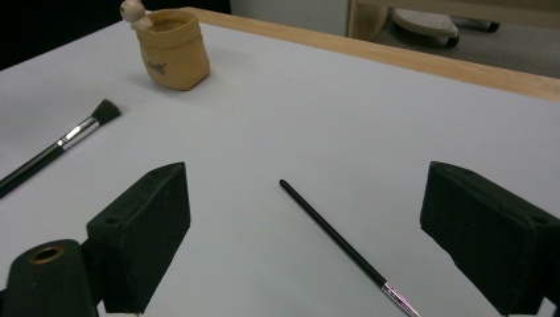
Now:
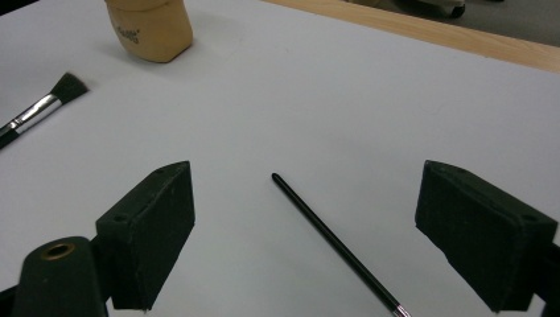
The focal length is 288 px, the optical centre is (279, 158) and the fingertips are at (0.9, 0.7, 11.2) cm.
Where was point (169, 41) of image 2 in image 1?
[190, 72]
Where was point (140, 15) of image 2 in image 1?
[168, 51]
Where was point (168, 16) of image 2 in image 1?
[190, 52]
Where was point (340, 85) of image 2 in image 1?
[338, 106]
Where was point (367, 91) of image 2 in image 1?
[363, 112]
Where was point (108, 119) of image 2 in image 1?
[139, 137]
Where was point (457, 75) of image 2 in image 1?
[439, 98]
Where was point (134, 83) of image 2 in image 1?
[159, 108]
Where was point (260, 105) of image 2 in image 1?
[269, 124]
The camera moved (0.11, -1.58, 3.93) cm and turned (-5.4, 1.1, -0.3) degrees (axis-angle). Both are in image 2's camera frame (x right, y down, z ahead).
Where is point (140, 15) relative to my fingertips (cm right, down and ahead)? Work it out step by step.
In image 1: (168, 51)
Lens distortion: small
Corrected for the turn = (168, 51) rotated by (5.4, -1.1, 0.3) degrees = (158, 17)
Disparity in x = 158 - 140 = 18 px
Pixels from centre = 158 - 279 = -121 px
Depth = (focal length * move right - pixels from centre * move ahead) / disparity = (288 * 0.11 - (-121) * 3.93) / 18 = (31.68 - (-475.53)) / 18 = 507.21 / 18 = 28.2 cm
Right of the camera ~ -13.7 cm
Down from the camera ~ -14.2 cm
From the fingertips = (right, down, depth) - fingertips = (-13.7, -14.2, 28.2) - (0.9, 0.7, 11.2) = (-14.6, -14.9, 17.0) cm
If I closed now, would that point be between the fingertips? no
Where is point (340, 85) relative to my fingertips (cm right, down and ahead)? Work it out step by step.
In image 1: (338, 106)
Lens distortion: small
Corrected for the turn = (338, 106) rotated by (5.4, -1.1, 0.3) degrees = (334, 78)
Disparity in y = 78 - 85 = -7 px, too small to triangulate
Depth ~ 27.8 cm
Right of the camera = (x - centre x) * depth / focal length = (340 - 279) * 27.8 / 288 = 5.9 cm
Down from the camera = (y - centre y) * depth / focal length = (85 - 158) * 27.8 / 288 = -7.0 cm
From the fingertips = (right, down, depth) - fingertips = (5.9, -7.0, 27.8) - (0.9, 0.7, 11.2) = (5.0, -7.7, 16.6) cm
If I closed now, would that point be between the fingertips? no
